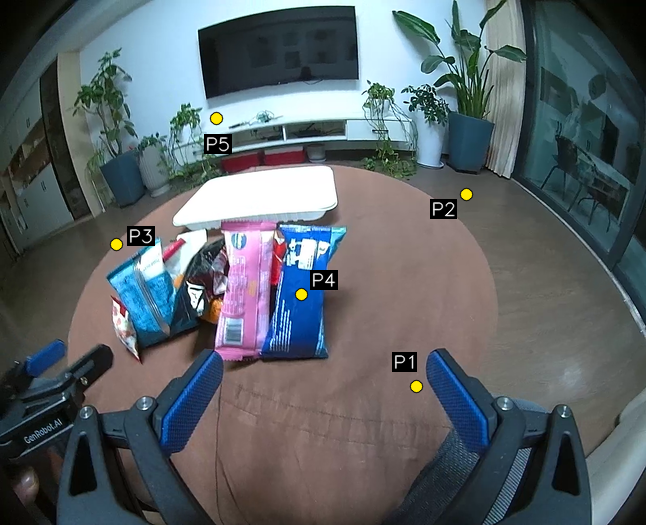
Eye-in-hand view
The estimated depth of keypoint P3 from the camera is 381 mm.
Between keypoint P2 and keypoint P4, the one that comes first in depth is keypoint P4.
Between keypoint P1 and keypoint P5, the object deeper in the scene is keypoint P5.
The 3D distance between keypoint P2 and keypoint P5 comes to 2058 mm.
